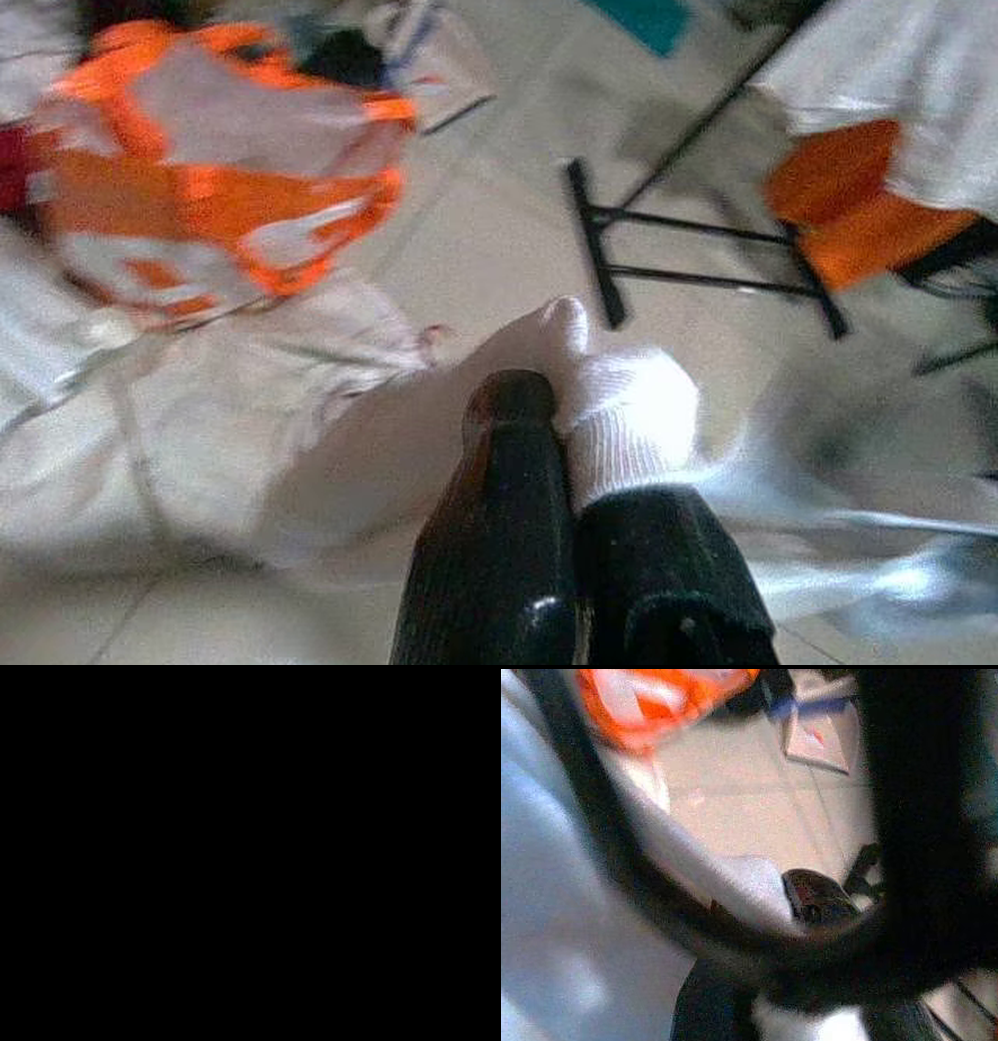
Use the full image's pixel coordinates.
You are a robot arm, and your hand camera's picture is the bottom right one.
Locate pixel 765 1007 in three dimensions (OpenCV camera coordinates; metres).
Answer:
(0.002, 0.021, 0.063)

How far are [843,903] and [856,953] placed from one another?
1.4 cm

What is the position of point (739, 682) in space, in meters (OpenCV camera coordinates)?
(-0.017, -0.267, 0.697)

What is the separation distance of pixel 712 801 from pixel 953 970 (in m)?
0.91

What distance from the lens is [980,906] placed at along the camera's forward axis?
0.05 m

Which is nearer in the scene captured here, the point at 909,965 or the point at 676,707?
the point at 909,965

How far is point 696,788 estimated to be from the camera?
934mm

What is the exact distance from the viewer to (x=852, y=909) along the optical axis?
69 millimetres

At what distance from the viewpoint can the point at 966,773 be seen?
1.96 inches

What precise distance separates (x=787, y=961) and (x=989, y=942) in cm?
2.7

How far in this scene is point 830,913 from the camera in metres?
0.07

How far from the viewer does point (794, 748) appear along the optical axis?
1129 millimetres

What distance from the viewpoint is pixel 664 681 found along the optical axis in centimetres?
65.0

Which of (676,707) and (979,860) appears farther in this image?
(676,707)

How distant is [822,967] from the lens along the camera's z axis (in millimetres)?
62

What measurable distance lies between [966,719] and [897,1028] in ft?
0.12

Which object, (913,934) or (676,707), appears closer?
(913,934)
